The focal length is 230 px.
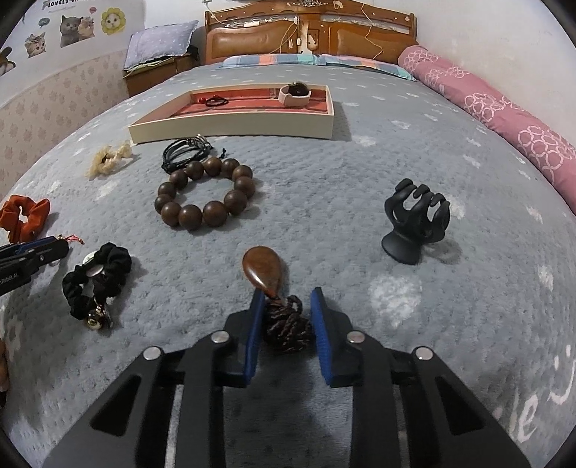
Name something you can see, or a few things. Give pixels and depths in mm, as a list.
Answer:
- pendant (264, 271): 135 mm

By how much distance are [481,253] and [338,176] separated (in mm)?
157

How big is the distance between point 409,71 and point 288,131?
1.525m

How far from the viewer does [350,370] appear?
0.061 m

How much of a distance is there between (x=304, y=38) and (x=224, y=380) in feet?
6.553

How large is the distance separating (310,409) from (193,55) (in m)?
2.239

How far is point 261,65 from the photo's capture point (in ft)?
3.717

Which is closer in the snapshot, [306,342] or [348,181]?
[306,342]

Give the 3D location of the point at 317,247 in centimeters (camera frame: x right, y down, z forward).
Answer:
(2.0, 0.9, 15.7)

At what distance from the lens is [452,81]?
2.338ft

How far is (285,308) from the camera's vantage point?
4.10 inches

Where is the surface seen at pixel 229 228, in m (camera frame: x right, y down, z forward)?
(-0.045, -0.004, 0.171)

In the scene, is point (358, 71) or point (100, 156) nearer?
point (100, 156)

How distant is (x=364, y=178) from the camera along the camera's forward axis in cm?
21.6

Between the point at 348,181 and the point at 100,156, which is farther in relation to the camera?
the point at 100,156

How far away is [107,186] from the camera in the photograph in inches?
8.77

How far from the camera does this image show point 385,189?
20.4 cm

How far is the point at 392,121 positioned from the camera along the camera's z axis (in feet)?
1.159
